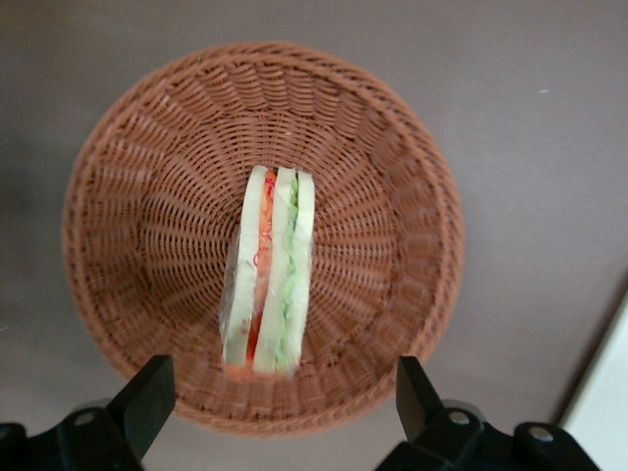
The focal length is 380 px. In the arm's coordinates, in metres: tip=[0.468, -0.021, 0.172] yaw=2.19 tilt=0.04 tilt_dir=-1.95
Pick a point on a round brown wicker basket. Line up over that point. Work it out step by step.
Round brown wicker basket: pixel (118, 225)
Going straight down, the gripper lands at: (299, 308)
Gap right in the image: about -0.150 m
Gap up in the image: about 0.047 m
Image right, in the arm's axes = (cos(yaw), sin(yaw)) = (cos(2.19), sin(2.19)) = (-0.580, 0.814)
Image up, in the arm's axes = (-sin(yaw), cos(yaw)) = (-0.814, -0.580)
Move = gap right * image right + gap up * image up = -0.150 * (-0.580, 0.814) + 0.047 * (-0.814, -0.580) = (0.049, -0.149) m
Target = tip + move = (0.468, -0.021) + (0.049, -0.149) = (0.517, -0.170) m
Length of the move = sqrt(0.049^2 + (-0.149)^2) = 0.157 m
Lined up before moving (within 0.02 m)? 0.157 >= 0.02, so no
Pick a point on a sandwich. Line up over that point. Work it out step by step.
Sandwich: pixel (269, 285)
Going straight down, the gripper lands at: (299, 308)
Gap right in the image: about -0.019 m
Gap up in the image: about 0.013 m
Image right, in the arm's axes = (cos(yaw), sin(yaw)) = (cos(2.19), sin(2.19)) = (-0.580, 0.814)
Image up, in the arm's axes = (-sin(yaw), cos(yaw)) = (-0.814, -0.580)
Move = gap right * image right + gap up * image up = -0.019 * (-0.580, 0.814) + 0.013 * (-0.814, -0.580) = (0.000, -0.023) m
Target = tip + move = (0.468, -0.021) + (0.000, -0.023) = (0.468, -0.044) m
Length of the move = sqrt(0.000^2 + (-0.023)^2) = 0.023 m
Lined up before moving (within 0.02 m)? 0.023 >= 0.02, so no
